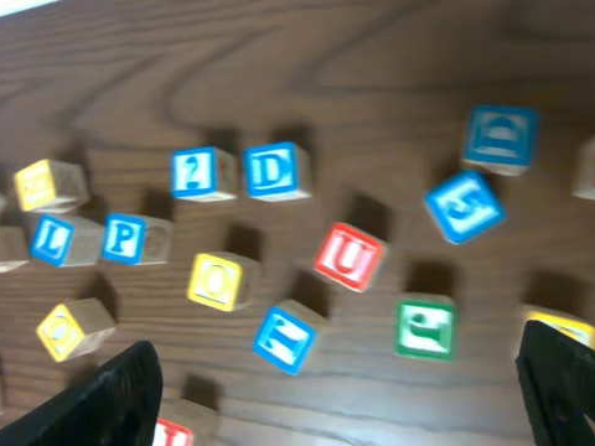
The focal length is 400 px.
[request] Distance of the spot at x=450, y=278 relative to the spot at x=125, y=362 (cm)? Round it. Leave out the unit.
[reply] 19
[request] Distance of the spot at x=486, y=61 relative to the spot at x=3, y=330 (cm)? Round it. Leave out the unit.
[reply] 41
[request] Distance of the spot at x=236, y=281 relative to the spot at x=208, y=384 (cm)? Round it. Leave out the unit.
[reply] 9
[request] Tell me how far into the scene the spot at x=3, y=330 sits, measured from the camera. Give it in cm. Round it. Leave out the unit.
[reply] 34
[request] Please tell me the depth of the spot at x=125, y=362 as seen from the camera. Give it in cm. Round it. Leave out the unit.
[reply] 8
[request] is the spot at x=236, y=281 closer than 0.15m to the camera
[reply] no
